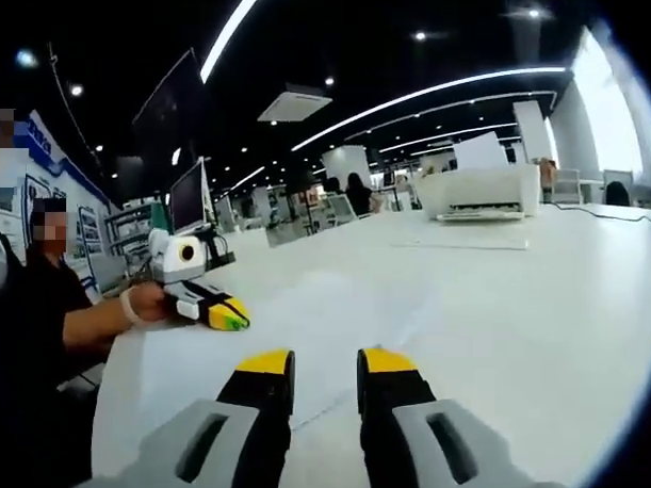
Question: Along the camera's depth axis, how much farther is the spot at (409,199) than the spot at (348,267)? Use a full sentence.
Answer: The spot at (409,199) is farther from the camera than the spot at (348,267) by 3980 millimetres.

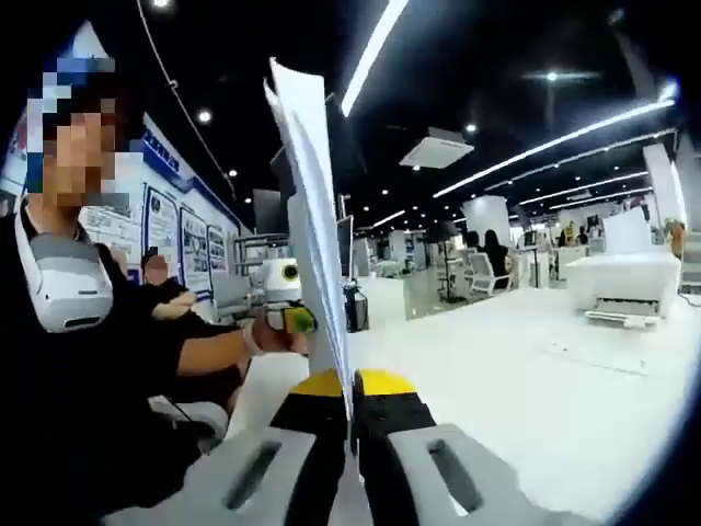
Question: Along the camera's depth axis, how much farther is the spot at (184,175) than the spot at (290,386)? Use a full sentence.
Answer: The spot at (184,175) is farther from the camera than the spot at (290,386) by 1851 millimetres.

